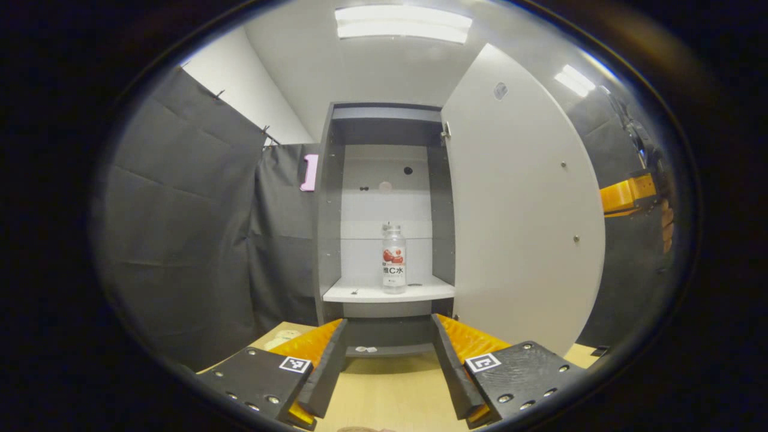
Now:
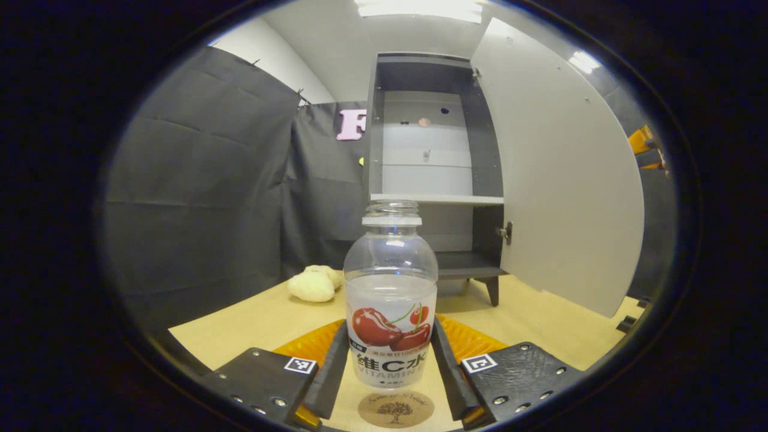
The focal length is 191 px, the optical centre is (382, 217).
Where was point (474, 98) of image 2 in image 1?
[441, 157]
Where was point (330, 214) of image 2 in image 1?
[295, 272]
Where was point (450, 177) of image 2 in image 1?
[409, 251]
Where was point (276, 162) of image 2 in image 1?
[240, 215]
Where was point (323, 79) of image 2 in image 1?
[297, 109]
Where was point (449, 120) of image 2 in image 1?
[412, 182]
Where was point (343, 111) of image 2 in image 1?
[308, 156]
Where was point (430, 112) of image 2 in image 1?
[392, 173]
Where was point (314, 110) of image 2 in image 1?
[278, 152]
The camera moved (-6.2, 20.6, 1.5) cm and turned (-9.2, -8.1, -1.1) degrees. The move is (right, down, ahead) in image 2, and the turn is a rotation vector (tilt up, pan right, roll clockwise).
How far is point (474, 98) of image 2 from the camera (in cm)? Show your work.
Same point in image 1: (441, 157)
Lens distortion: too large to triangulate
Estimated depth: about 54.0 cm
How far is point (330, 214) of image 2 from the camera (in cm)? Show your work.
Same point in image 1: (295, 272)
Lens distortion: too large to triangulate
Estimated depth: about 108.3 cm
